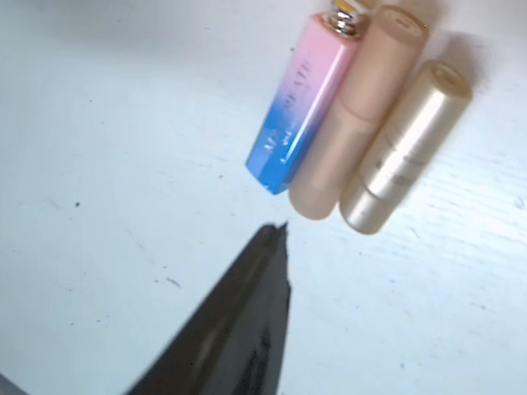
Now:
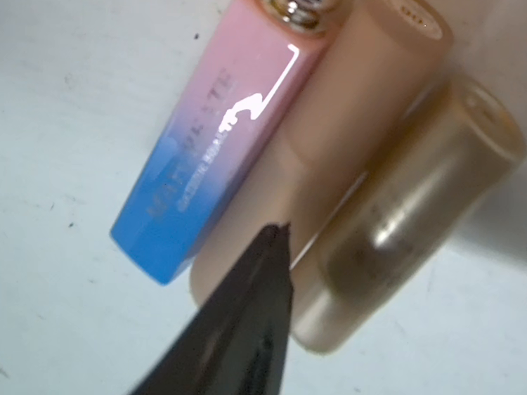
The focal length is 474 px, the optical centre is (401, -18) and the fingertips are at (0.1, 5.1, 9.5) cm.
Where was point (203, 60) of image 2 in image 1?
[294, 57]
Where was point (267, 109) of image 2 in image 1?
[329, 84]
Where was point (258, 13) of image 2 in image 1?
[322, 27]
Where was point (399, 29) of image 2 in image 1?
[397, 33]
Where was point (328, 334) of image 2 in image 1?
[371, 221]
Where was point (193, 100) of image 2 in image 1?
[289, 78]
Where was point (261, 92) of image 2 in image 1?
[325, 73]
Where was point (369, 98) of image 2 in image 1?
[383, 73]
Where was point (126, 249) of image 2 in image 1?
[255, 175]
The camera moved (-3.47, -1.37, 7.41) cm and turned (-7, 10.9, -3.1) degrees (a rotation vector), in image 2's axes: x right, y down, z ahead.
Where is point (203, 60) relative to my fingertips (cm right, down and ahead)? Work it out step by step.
Match in image 1: (294, 57)
Lens distortion: small
Without the rotation = (294, 57) rotated by (7, -10.9, 3.1) degrees = (193, -7)
Parallax in y = -7 - 60 = -67 px
Pixels from centre = -7 - (-18) = 11 px
Depth = (focal length * move down - pixels from centre * move ahead) / parallax = (474 * (-1.37) - 11 * 7.41) / (-67) = (-649.38 - 81.51) / (-67) = -730.89 / (-67) = 10.9 cm
Right of the camera = (x - centre x) * depth / focal length = (203 - 401) * 10.9 / 474 = -4.6 cm
Down from the camera = (y - centre y) * depth / focal length = (60 - (-18)) * 10.9 / 474 = 1.8 cm
Offset = (right, down, depth) - fingertips = (-4.6, 1.8, 10.9) - (0.1, 5.1, 9.5) = (-4.7, -3.3, 1.4) cm
Is that point where the fingertips would close? no
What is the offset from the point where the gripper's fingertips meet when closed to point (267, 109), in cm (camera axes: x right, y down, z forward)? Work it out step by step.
Match in image 1: (329, 84)
Lens distortion: small
Without the rotation = (329, 84) rotated by (7, -10.9, 3.1) degrees = (231, 21)
Parallax in y = 21 - 109 = -88 px
Pixels from centre = 21 - (-18) = 39 px
Depth = (focal length * move down - pixels from centre * move ahead) / parallax = (474 * (-1.37) - 39 * 7.41) / (-88) = (-649.38 - 288.99) / (-88) = -938.37 / (-88) = 10.7 cm
Right of the camera: about -3.0 cm
Down from the camera: about 2.7 cm
Offset = (right, down, depth) - fingertips = (-3.0, 2.7, 10.7) - (0.1, 5.1, 9.5) = (-3.1, -2.4, 1.2) cm
Is that point where the fingertips would close? no
